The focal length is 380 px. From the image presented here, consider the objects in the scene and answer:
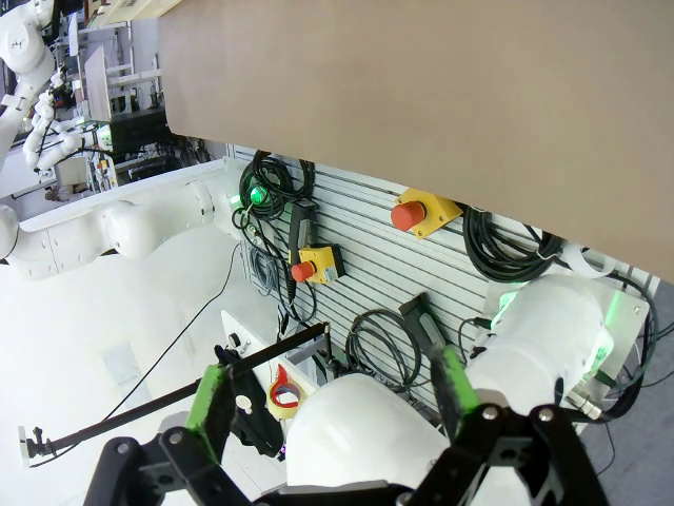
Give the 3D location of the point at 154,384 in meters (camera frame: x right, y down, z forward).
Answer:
(-1.107, 0.751, 2.071)

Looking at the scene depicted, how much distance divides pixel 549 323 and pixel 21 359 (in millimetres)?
2199

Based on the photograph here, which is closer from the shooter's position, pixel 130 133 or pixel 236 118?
pixel 236 118

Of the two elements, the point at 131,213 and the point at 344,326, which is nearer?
the point at 131,213

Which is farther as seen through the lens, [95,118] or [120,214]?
[95,118]

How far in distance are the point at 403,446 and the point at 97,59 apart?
10.934ft

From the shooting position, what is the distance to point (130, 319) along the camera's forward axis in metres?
1.873

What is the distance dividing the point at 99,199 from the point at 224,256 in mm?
800

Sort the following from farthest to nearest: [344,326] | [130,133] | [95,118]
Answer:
1. [95,118]
2. [130,133]
3. [344,326]

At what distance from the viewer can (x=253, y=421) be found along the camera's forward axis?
118.0 cm

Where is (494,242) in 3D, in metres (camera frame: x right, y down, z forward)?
(0.231, -0.027, 0.520)

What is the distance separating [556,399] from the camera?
1.114ft

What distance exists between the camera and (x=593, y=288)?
0.422 meters

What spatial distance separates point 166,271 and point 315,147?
5.509 feet

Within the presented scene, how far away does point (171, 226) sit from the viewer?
83.1 centimetres

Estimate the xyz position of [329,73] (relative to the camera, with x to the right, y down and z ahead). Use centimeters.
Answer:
(-0.8, -25.1, 46.6)

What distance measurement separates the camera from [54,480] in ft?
5.359

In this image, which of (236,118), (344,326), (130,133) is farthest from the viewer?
(130,133)

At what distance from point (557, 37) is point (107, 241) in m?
0.887

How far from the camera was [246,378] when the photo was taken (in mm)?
1172

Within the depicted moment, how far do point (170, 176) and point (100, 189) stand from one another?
5.617ft

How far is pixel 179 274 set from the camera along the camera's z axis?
201.3 centimetres

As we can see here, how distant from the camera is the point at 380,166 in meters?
0.466
